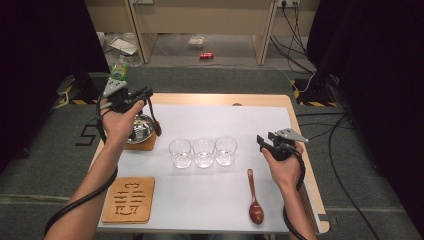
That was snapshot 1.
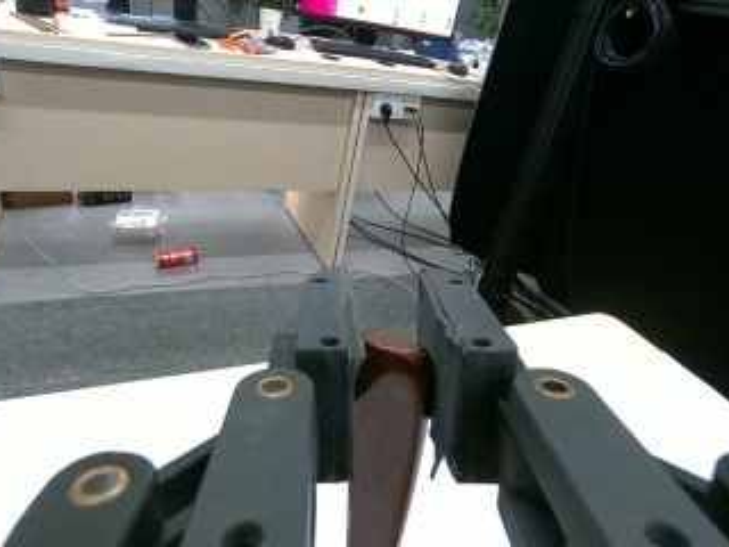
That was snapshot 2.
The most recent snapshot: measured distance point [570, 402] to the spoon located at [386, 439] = 37 mm
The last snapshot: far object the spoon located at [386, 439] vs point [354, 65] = point [354, 65]
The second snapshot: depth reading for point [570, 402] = 68 mm
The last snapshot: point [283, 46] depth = 1569 mm
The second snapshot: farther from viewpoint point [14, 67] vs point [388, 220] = point [388, 220]
